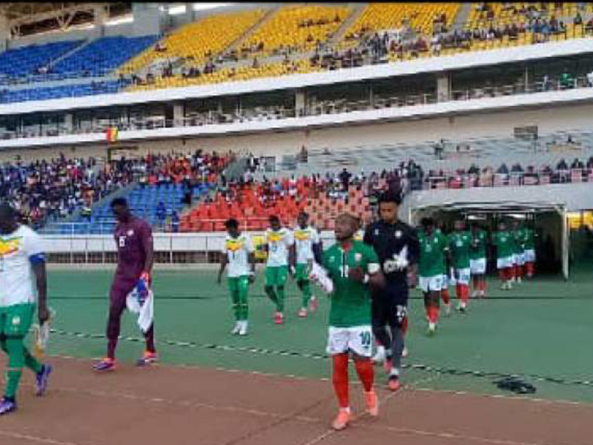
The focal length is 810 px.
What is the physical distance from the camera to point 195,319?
47.1 ft

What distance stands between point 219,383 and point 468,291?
9.98m

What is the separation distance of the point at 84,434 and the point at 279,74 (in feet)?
107

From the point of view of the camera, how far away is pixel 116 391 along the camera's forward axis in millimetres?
8257

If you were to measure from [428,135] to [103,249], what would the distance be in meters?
14.5

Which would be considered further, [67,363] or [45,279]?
[67,363]

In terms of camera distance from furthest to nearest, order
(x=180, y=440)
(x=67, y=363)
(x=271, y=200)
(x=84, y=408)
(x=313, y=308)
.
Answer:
1. (x=271, y=200)
2. (x=313, y=308)
3. (x=67, y=363)
4. (x=84, y=408)
5. (x=180, y=440)

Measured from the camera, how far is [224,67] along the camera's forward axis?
41.7 m

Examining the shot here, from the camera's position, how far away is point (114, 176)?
1535 inches

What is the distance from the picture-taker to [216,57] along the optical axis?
43047 millimetres

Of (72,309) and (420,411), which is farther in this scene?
(72,309)

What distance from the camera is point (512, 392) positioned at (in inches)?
305

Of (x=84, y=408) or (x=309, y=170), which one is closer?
(x=84, y=408)

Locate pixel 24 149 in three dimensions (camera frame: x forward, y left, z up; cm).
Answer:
(4590, 1530, 411)

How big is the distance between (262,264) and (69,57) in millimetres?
29949

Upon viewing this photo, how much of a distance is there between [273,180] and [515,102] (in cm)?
1019

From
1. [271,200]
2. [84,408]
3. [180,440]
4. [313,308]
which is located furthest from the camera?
[271,200]

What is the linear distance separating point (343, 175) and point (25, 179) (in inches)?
736

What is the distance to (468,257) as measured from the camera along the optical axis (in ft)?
50.0

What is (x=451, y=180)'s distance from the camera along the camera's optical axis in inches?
1082

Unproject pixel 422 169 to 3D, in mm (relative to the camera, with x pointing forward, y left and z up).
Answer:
(30530, -4716, 1989)

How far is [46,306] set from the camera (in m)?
7.71

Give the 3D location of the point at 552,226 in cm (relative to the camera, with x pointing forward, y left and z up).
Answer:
(2463, -776, -12)
